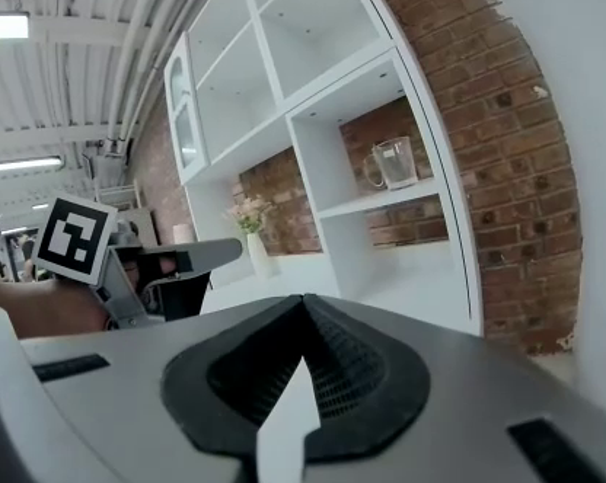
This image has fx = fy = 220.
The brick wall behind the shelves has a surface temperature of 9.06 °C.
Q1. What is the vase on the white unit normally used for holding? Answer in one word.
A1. Flowers

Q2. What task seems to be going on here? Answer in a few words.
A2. Using a gripper near a shelving unit

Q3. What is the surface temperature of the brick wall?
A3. The brick wall's surface temperature is 9.06 °C.

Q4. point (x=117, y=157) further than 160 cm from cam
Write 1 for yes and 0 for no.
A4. 1

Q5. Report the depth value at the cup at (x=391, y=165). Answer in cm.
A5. 41.1 cm.

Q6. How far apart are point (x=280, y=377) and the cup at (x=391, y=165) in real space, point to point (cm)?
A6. 42.3 cm.

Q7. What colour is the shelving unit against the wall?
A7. The shelving unit is white.

